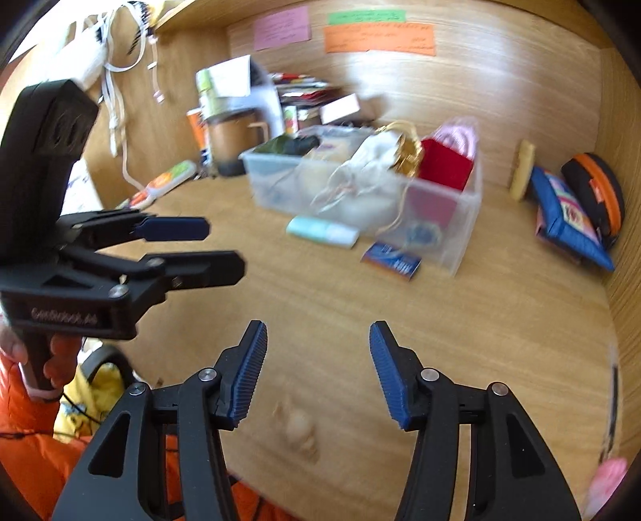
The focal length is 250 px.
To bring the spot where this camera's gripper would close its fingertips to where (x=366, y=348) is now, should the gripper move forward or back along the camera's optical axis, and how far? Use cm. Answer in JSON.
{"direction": "forward", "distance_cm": 2.9}

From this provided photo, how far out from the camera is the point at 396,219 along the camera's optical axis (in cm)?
20.7

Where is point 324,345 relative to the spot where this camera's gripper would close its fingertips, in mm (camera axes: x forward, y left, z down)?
(34, -4, 17)

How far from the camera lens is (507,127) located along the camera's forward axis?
0.271 meters

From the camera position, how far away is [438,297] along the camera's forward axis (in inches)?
7.24

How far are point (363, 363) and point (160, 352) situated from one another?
6.14 inches

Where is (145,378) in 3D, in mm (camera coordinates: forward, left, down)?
(142, 131, 86)

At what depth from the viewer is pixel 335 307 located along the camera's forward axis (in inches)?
7.37

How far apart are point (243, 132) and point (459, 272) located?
375mm

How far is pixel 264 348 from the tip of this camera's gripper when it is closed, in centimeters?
3.3

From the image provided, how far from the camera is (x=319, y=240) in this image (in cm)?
24.3

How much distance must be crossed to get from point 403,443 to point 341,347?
7.7 centimetres

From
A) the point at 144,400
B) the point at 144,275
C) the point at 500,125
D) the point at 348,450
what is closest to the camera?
the point at 144,400

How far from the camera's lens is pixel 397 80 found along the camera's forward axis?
32.8 centimetres

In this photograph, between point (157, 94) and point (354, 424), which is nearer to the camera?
point (354, 424)

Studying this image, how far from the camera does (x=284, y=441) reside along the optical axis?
11.6 cm

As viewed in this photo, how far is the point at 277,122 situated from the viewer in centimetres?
37.5

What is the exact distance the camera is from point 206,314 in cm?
18.8

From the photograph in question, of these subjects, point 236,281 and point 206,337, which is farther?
point 206,337

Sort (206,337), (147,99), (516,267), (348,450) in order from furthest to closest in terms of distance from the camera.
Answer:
1. (147,99)
2. (516,267)
3. (206,337)
4. (348,450)

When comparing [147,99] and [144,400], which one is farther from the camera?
[147,99]

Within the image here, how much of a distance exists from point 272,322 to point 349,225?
0.126 meters

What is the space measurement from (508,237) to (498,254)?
0.163 feet

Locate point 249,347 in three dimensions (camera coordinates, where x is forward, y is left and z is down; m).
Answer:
(0.092, 0.026, 0.032)

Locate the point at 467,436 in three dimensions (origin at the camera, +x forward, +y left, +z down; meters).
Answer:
(0.102, -0.091, 0.103)

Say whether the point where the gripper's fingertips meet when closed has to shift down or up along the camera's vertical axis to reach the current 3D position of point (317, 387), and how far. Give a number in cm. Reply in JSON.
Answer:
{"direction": "down", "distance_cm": 3.8}

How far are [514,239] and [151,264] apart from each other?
0.344 m
